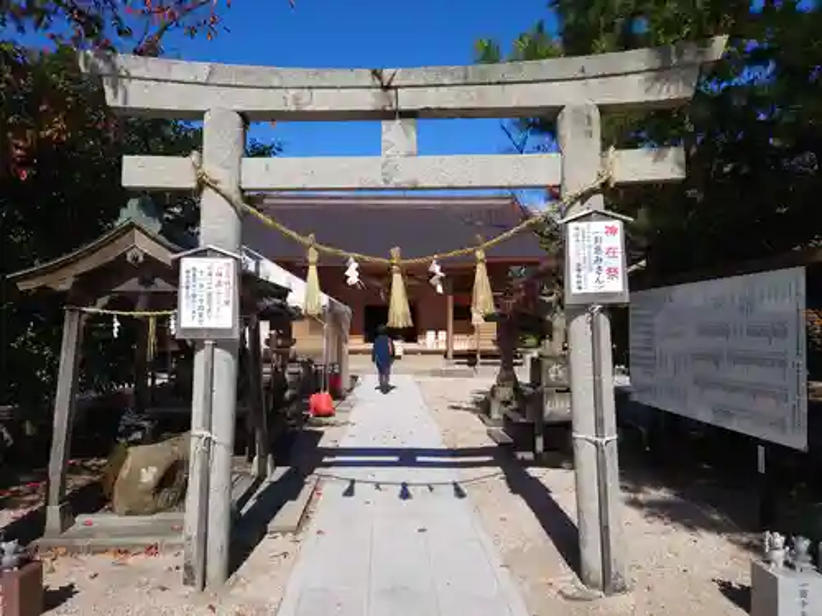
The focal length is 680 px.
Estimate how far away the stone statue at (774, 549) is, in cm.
417.2
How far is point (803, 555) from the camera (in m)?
4.102
